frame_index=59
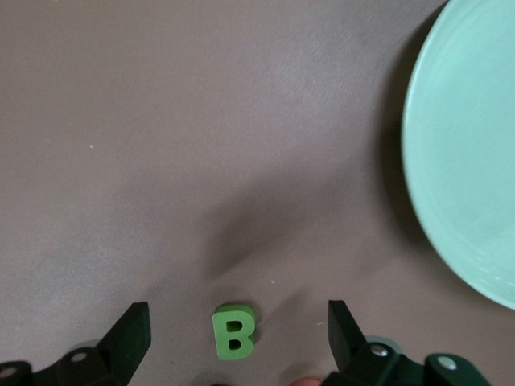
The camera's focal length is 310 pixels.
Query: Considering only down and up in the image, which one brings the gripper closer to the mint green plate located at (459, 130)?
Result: up
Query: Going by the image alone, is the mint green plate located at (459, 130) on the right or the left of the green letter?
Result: right
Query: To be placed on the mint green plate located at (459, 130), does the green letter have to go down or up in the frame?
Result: up
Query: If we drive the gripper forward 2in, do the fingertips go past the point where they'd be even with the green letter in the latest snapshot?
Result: Yes.
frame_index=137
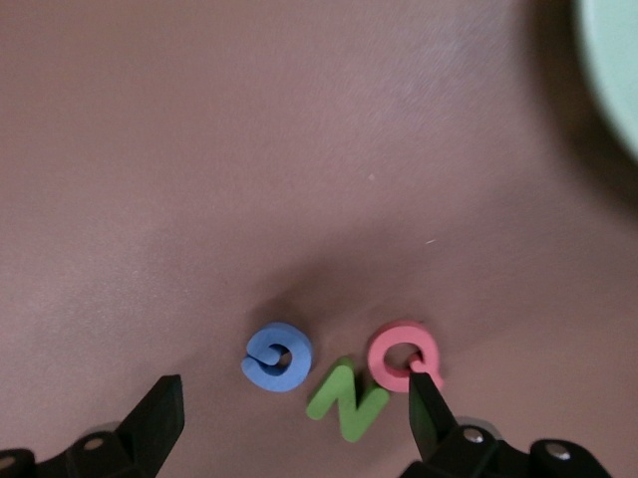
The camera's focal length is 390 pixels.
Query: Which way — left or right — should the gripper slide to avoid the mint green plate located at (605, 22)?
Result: left
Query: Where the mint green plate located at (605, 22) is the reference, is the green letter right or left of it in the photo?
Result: left
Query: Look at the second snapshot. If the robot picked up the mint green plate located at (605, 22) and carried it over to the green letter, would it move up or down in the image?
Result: down
